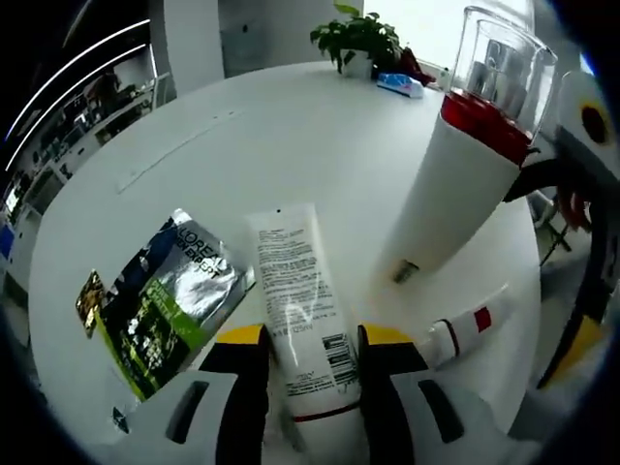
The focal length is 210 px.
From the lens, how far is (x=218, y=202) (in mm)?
191

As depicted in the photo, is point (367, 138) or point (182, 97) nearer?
point (367, 138)

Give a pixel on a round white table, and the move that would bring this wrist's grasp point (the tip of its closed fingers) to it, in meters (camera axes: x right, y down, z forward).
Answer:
[320,126], offset (0.012, -0.220, 0.173)

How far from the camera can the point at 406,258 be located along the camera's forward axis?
0.105 meters

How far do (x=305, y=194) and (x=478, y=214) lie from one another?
15.7 cm

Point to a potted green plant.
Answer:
[356, 37]

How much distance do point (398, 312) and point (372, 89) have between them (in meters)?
0.640

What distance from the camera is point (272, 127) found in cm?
29.7

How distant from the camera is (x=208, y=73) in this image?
5.684ft

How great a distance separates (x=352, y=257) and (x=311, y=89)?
517mm

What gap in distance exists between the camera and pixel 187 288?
13.3cm

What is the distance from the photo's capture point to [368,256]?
15.8 cm

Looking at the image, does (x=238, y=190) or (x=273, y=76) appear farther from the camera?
(x=273, y=76)

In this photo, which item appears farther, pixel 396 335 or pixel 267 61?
pixel 267 61

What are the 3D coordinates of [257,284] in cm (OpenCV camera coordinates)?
(-4.1, 3.7, 13.8)

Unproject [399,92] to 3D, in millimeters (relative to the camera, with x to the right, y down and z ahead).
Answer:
(273, -449, 504)

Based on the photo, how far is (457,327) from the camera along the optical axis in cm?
9.3

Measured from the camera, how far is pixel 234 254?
156mm

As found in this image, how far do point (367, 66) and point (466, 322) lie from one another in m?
0.871
